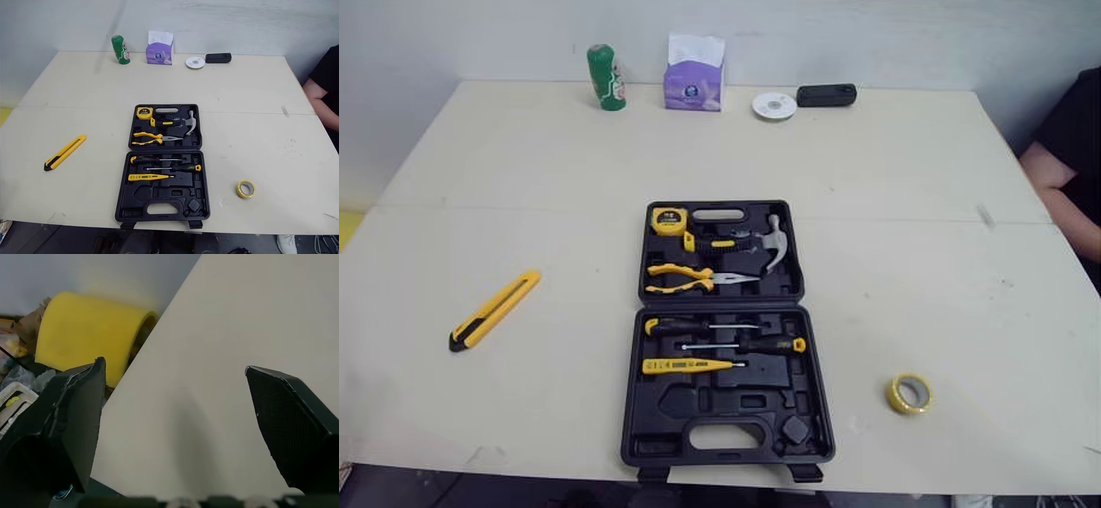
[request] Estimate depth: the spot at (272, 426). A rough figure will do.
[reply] About 77 mm.
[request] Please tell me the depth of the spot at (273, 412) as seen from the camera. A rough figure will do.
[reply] About 77 mm.
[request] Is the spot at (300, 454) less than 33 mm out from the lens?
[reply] No.
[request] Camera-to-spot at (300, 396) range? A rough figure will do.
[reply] About 64 mm.
